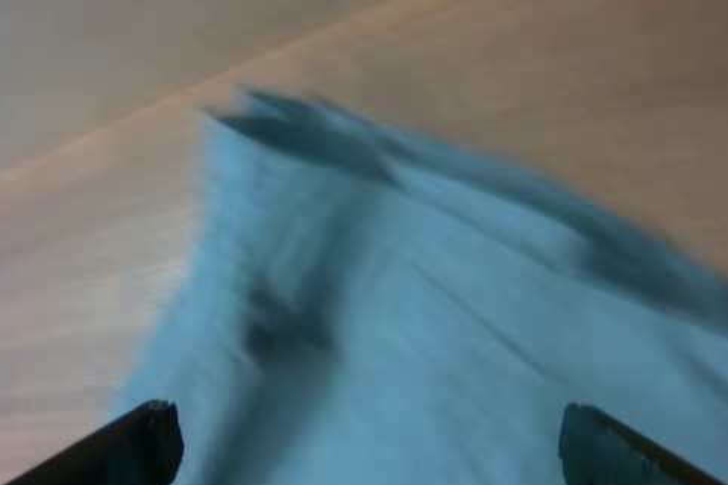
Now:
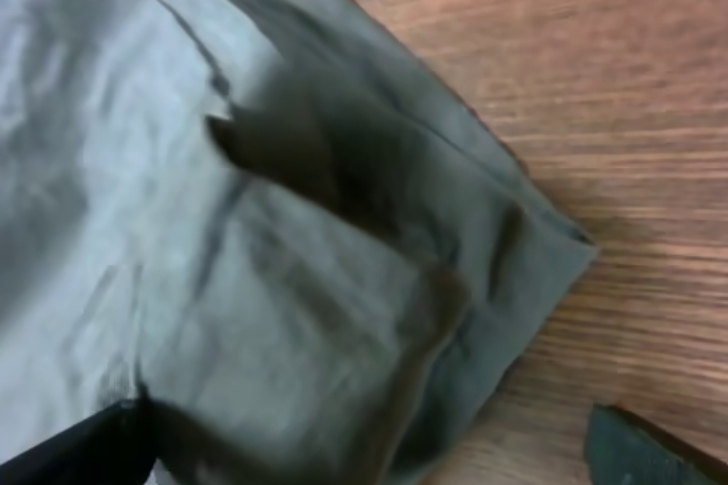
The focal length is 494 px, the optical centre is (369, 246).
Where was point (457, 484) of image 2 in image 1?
out of view
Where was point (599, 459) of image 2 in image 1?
on the gripper
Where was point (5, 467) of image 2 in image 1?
on the gripper
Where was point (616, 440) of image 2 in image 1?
on the gripper
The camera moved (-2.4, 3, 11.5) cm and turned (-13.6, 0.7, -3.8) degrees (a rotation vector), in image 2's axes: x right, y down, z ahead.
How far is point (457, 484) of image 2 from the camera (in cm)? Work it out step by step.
Match in image 1: out of view, so can't triangulate
Estimated depth ≈ 12.7 cm
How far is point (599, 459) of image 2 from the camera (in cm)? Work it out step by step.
Match in image 1: it moves with the camera, so can't triangulate
Estimated depth ≈ 9.1 cm
